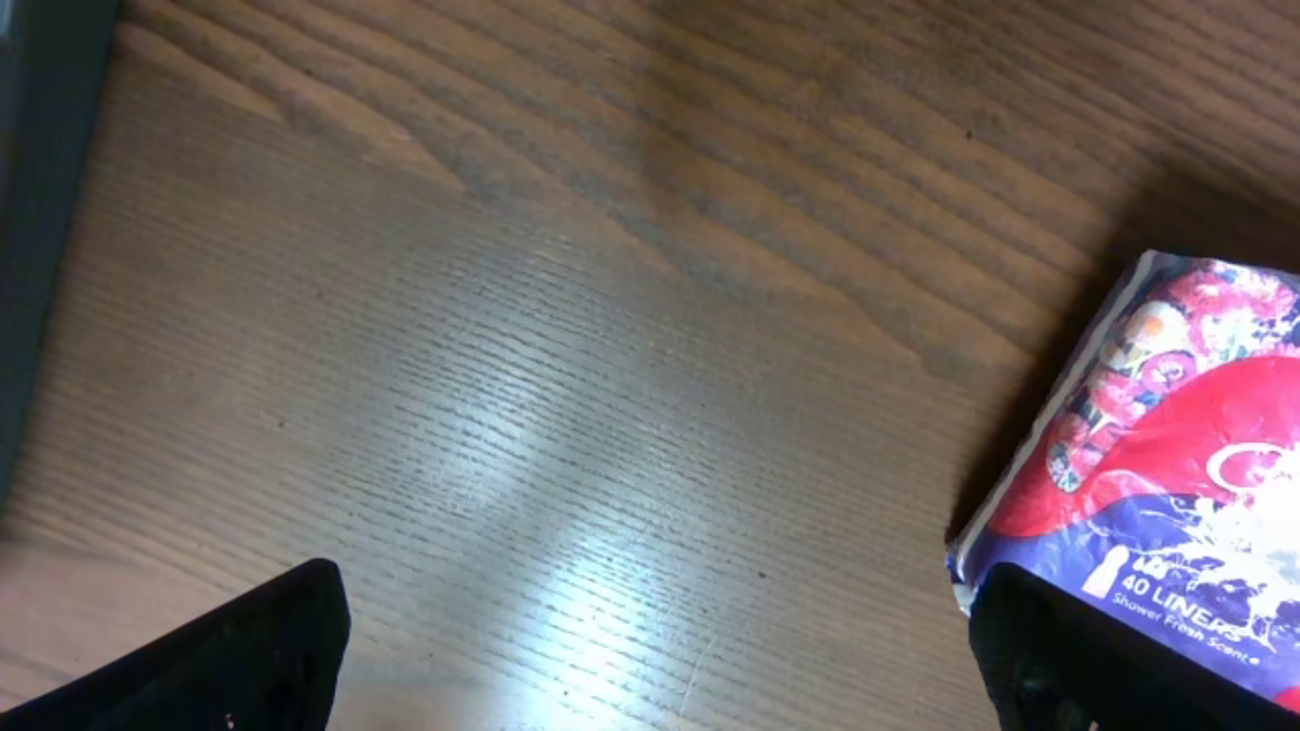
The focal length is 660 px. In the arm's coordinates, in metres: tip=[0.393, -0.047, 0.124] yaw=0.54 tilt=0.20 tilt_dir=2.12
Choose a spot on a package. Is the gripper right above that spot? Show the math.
Package: pixel (1140, 508)
Going straight down, the gripper lands at: (651, 368)
Offset right in the image ~ 0.130 m
Offset up in the image ~ -0.022 m
Image right, in the arm's axes = (cos(yaw), sin(yaw)) = (cos(0.54), sin(0.54)) = (0.858, 0.514)
Image up, in the arm's axes = (-sin(yaw), cos(yaw)) = (-0.514, 0.858)
Move = offset right * image right + offset up * image up = 0.130 * (0.858, 0.514) + (-0.022) * (-0.514, 0.858) = (0.123, 0.048) m
Goal = tip + move = (0.393, -0.047) + (0.123, 0.048) = (0.516, 0.001) m
Distance to move = sqrt(0.123**2 + 0.048**2) = 0.132 m
Lined up (within 0.02 m)? 0.132 >= 0.02, so no
